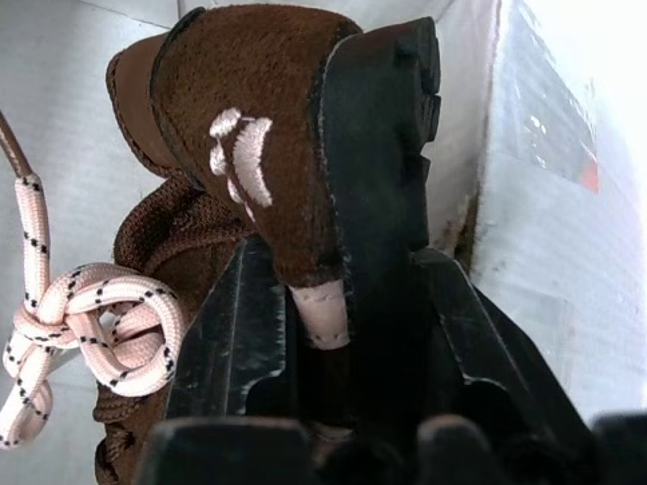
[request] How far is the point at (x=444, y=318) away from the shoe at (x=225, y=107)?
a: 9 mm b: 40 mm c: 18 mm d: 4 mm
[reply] b
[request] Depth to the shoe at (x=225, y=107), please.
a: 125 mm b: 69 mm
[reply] b
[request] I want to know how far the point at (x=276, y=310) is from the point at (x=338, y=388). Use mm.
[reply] 15 mm
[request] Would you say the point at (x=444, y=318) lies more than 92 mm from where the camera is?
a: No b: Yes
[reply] a
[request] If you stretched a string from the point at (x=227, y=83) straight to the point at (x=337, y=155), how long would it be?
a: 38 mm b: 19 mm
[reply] b
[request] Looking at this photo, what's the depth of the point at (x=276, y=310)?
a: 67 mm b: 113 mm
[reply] a
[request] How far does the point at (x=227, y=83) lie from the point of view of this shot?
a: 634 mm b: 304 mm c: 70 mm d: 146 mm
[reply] c
